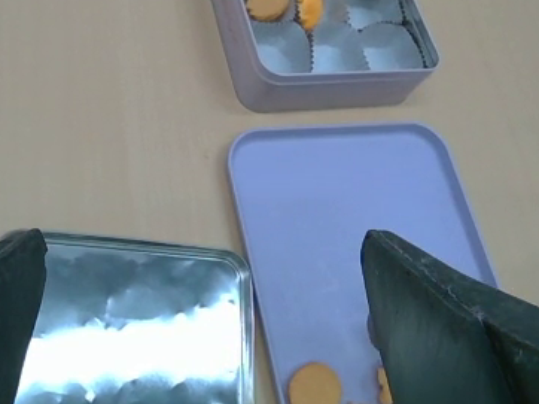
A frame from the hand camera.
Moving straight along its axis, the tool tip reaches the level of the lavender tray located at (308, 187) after 22 centimetres.
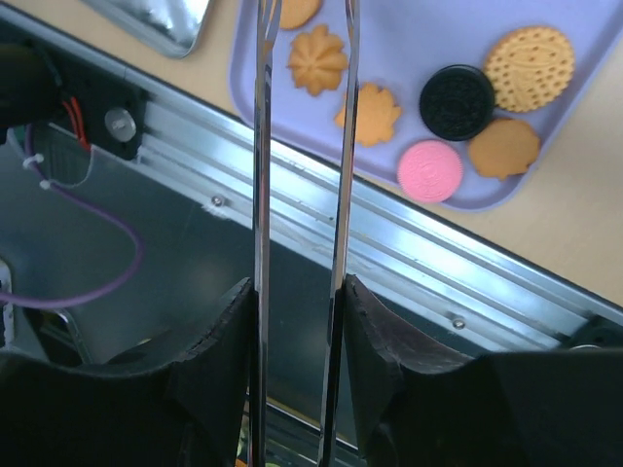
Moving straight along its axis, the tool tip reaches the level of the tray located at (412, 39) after 17 centimetres.
